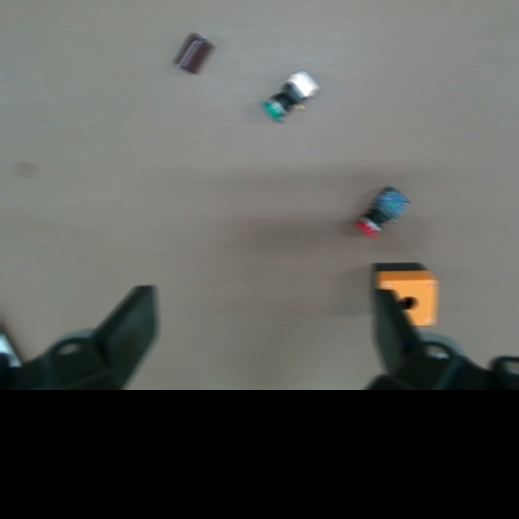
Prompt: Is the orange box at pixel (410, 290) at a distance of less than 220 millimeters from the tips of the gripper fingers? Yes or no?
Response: No

